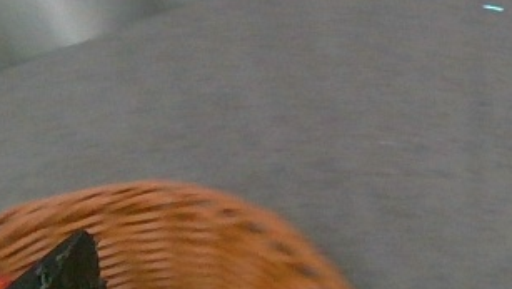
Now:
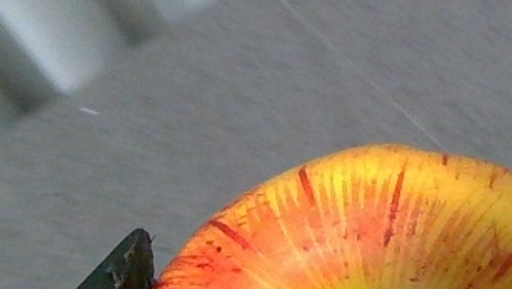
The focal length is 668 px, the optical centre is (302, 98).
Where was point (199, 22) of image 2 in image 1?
out of view
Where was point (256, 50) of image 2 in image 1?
out of view
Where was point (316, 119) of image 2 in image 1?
out of view
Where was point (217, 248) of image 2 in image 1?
moved
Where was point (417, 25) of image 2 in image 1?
out of view
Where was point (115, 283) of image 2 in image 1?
on the gripper
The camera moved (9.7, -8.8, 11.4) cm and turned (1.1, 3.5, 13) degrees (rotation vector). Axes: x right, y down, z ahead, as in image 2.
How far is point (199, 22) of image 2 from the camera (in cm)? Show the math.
In image 1: out of view, so can't triangulate
Estimated depth ≈ 44.4 cm
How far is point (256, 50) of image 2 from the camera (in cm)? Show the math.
In image 1: out of view, so can't triangulate
Estimated depth ≈ 40.5 cm
